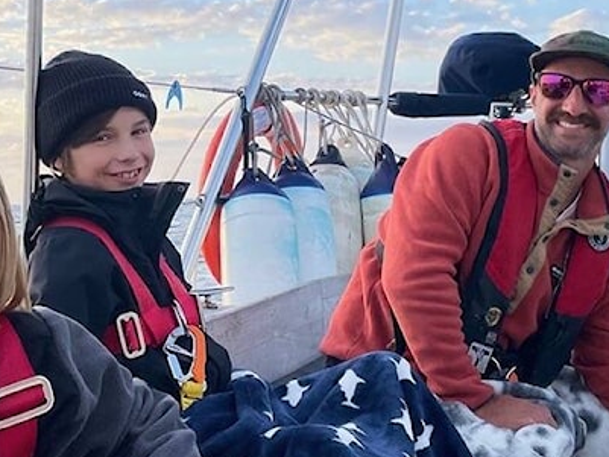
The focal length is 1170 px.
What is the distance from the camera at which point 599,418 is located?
2425 millimetres

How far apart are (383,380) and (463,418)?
311 mm

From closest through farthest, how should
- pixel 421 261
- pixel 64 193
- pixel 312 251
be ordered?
pixel 64 193, pixel 421 261, pixel 312 251

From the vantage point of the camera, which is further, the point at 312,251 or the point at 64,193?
the point at 312,251

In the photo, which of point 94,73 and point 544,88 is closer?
point 94,73

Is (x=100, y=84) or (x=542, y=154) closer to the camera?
(x=100, y=84)

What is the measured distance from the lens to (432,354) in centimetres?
226

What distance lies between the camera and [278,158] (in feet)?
14.0

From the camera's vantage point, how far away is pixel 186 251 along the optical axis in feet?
10.7

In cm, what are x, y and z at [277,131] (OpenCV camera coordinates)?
(-10, -36, 434)

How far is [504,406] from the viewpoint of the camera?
2.23 metres

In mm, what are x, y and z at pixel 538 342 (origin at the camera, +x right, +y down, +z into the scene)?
(479, 232, 2498)

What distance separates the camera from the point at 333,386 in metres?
1.94

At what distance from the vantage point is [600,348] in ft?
8.36

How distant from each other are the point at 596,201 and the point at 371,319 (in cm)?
52

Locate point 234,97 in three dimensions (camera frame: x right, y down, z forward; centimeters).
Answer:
(-23, -44, 392)

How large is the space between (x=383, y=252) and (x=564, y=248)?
37 centimetres

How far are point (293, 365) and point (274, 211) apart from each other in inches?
42.5

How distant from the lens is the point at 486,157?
2374 millimetres

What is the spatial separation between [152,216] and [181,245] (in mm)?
1488

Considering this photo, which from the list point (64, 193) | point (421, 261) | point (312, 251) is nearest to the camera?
point (64, 193)

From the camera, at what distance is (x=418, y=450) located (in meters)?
1.83
